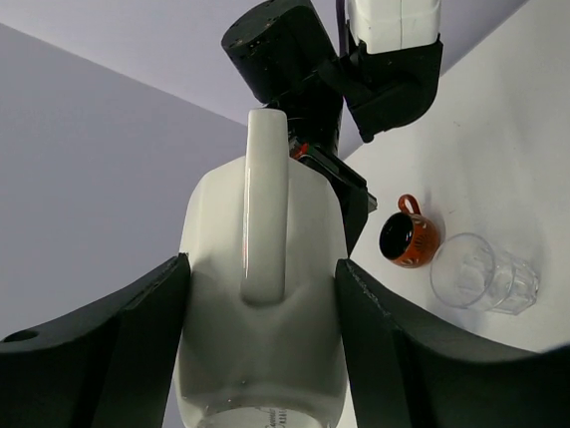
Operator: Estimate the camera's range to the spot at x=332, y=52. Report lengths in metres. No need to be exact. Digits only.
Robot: 0.28
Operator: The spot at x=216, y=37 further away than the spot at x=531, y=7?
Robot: yep
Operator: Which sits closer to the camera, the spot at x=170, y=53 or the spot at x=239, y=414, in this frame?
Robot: spot at x=239, y=414
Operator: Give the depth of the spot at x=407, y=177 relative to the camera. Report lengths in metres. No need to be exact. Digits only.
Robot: 0.69
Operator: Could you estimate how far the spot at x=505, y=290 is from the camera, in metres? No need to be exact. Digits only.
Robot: 0.43
